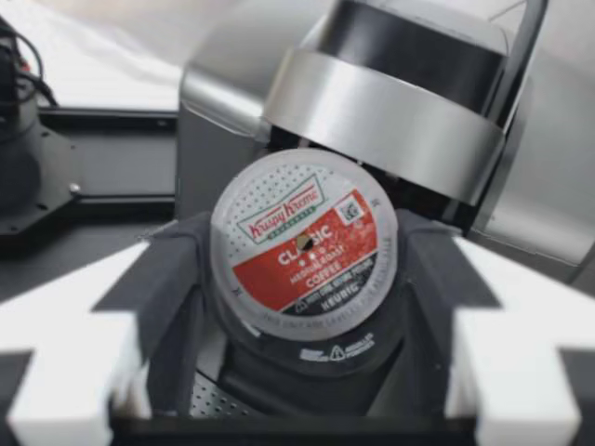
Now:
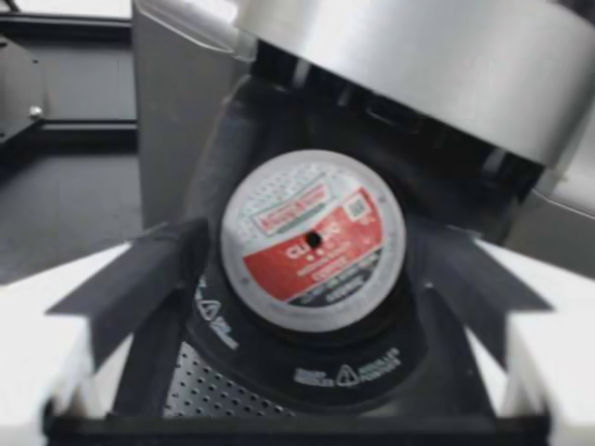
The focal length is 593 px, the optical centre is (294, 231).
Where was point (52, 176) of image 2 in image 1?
[87, 242]
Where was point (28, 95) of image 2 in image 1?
[67, 175]
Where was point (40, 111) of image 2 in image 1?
[78, 188]
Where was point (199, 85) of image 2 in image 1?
[228, 159]
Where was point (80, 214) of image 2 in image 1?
hidden
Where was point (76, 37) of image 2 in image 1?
[104, 127]
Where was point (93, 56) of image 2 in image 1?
[119, 142]
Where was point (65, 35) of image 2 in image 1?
[95, 125]
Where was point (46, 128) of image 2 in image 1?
[84, 202]
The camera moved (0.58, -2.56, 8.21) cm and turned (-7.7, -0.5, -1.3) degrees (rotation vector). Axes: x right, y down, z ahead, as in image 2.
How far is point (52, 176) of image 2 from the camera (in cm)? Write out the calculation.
In image 1: (87, 242)
Lens distortion: small
With the camera's turn undone = (87, 242) rotated by (7.7, 0.5, 1.3) degrees = (92, 157)
Parallax in x = 92 - 52 = 40 px
Pixels from centre = 92 - 294 = -202 px
Depth = (focal length * move right - pixels from centre * move ahead) / parallax = (593 * 0.58 - (-202) * 8.21) / 40 = (343.94 - (-1658.42)) / 40 = 2002.36 / 40 = 50.1 cm
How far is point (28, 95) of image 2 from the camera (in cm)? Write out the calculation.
In image 1: (67, 175)
Lens distortion: small
With the camera's turn undone = (67, 175) rotated by (7.7, 0.5, 1.3) degrees = (70, 88)
Parallax in x = 70 - 28 = 42 px
Pixels from centre = 70 - 294 = -224 px
Depth = (focal length * move right - pixels from centre * move ahead) / parallax = (593 * 0.58 - (-224) * 8.21) / 42 = (343.94 - (-1839.04)) / 42 = 2182.98 / 42 = 52.0 cm
